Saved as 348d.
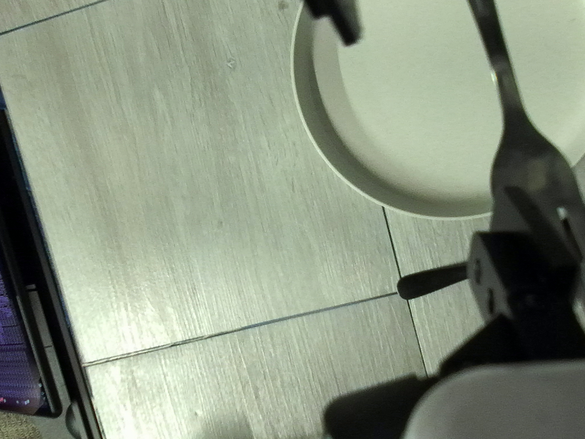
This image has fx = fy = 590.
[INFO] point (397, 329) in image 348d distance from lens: 50.5 cm
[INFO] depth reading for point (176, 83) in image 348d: 51.9 cm
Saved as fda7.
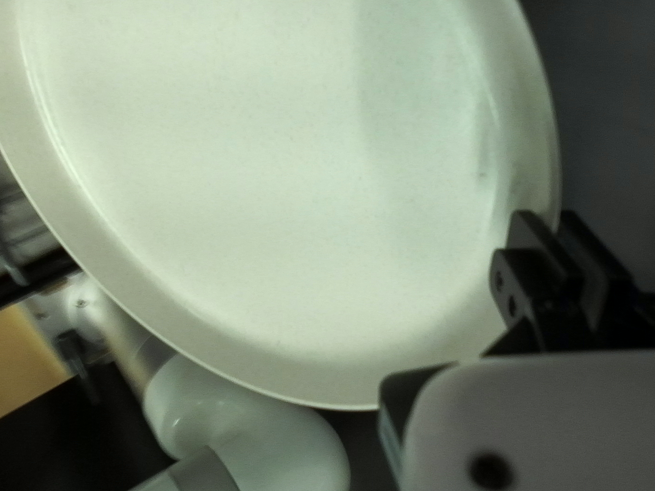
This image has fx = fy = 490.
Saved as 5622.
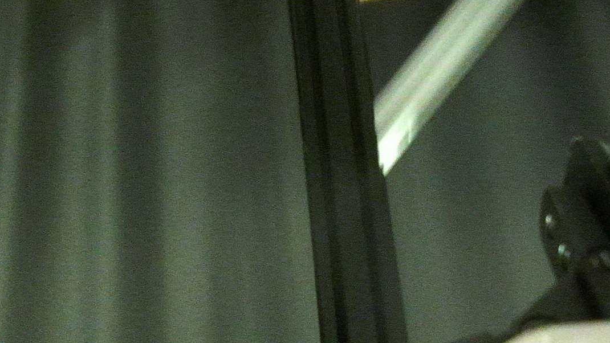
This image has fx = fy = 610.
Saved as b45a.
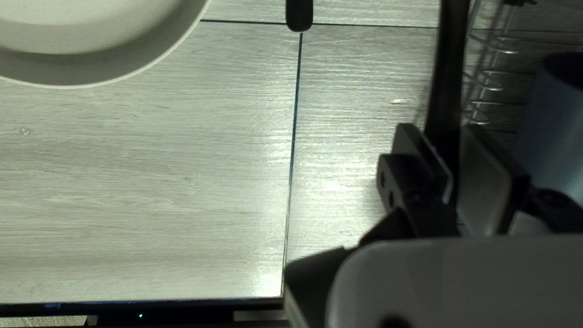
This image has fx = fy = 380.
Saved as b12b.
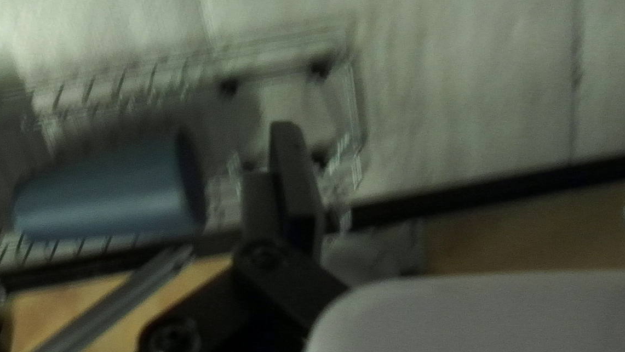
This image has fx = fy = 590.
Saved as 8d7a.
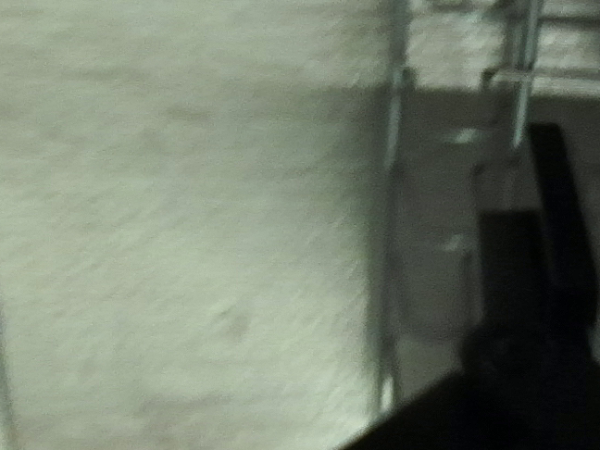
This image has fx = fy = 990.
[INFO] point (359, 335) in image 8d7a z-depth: 30.4 cm
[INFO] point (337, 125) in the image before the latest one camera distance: 53.7 cm
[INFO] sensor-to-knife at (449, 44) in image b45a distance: 15.6 cm
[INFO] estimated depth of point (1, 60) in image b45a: 27.3 cm
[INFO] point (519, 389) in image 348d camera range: 7.8 cm
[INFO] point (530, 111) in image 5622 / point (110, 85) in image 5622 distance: 47.3 cm
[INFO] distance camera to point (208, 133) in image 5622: 70.3 cm
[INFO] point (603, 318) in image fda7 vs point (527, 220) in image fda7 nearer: Point (603, 318) in image fda7
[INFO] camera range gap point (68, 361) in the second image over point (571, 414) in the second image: 44.4 cm
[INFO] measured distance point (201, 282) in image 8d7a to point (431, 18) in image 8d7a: 10.3 cm
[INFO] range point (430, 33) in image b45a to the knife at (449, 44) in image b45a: 16.6 cm
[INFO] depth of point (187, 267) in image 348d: 53.4 cm
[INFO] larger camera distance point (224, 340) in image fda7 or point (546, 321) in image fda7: Point (224, 340) in image fda7
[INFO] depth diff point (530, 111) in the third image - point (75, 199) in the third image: -10.2 cm
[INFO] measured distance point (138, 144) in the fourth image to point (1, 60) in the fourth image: 11.2 cm
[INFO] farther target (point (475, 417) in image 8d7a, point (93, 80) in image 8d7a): Point (93, 80) in image 8d7a
